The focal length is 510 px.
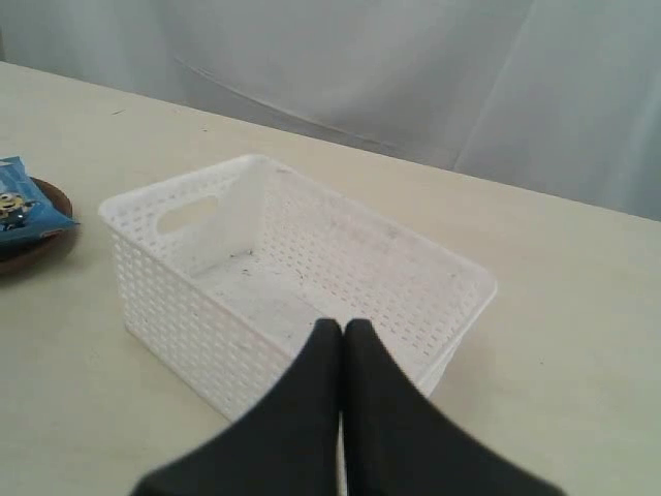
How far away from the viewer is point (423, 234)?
1.792ft

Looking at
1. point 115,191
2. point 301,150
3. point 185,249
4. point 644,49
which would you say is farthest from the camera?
point 644,49

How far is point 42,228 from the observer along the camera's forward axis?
1.314ft

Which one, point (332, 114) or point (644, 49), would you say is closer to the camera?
point (644, 49)

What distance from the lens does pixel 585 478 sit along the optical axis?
0.33 m

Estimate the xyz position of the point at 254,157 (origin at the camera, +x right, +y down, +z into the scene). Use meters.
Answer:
(-0.061, -0.058, 0.414)

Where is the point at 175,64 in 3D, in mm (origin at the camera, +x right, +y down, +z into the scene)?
(-321, -342, 1064)

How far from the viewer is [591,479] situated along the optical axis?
32.9cm

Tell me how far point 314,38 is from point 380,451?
1.00 meters

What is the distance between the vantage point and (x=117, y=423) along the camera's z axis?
29.5 centimetres

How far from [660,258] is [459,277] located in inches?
15.57

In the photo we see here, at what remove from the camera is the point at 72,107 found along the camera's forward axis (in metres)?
0.65

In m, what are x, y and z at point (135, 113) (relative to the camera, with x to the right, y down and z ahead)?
(-0.252, -0.151, 0.668)

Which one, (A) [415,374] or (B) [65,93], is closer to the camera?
(A) [415,374]

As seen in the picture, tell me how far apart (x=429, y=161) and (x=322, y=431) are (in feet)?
3.36

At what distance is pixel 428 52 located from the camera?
0.94 m

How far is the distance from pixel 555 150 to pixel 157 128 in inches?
29.13

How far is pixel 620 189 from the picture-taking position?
101.2 cm

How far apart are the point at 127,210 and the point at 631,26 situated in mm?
870

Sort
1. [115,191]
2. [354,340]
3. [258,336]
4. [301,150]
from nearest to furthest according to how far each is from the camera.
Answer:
1. [354,340]
2. [258,336]
3. [115,191]
4. [301,150]

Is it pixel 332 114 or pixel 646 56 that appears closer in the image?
pixel 646 56

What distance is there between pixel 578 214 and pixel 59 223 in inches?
23.47

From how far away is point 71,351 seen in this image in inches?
12.95
